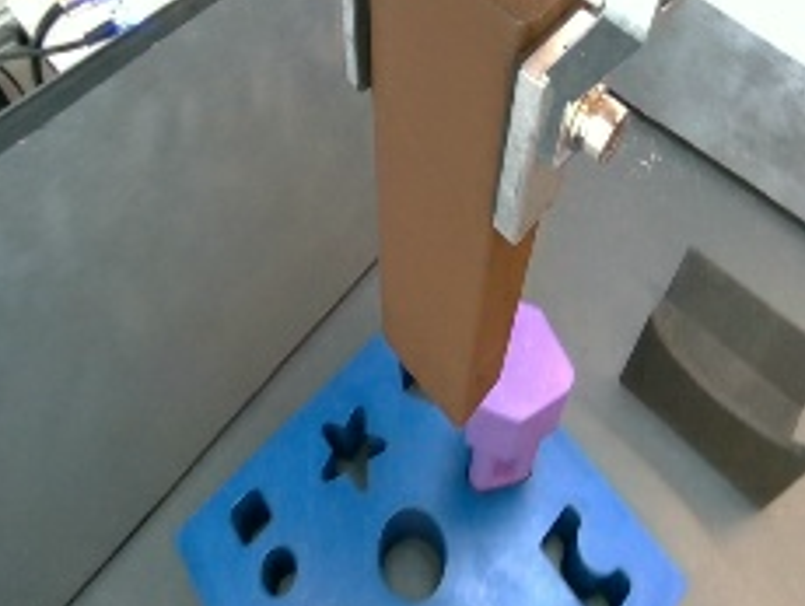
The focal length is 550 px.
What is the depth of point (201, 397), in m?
0.41
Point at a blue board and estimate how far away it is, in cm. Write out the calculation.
Pixel: (292, 551)
Edges: (201, 509), (628, 509)
Size in the image = 628 - 201 = 427 px
Physical size ≈ 27.6 cm
Depth = focal length × physical size / size in the image = 550 × 27.6 / 427 = 35.6 cm
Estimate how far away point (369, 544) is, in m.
0.34
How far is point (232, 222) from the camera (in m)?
0.43
